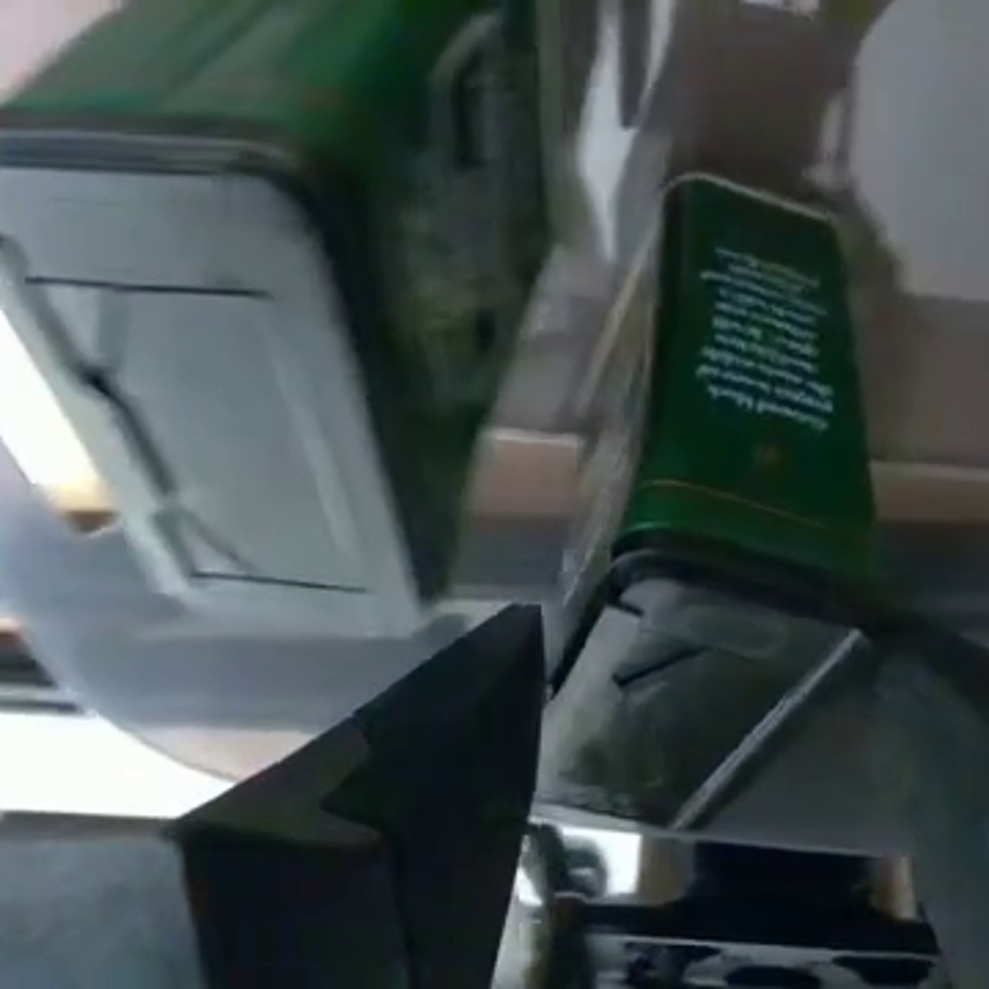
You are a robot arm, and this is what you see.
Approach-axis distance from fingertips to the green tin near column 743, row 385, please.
Roughly 0.4 inches.
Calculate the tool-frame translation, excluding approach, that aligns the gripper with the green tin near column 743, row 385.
0.2 inches right, 1.3 inches up.
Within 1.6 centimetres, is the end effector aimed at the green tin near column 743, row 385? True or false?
false
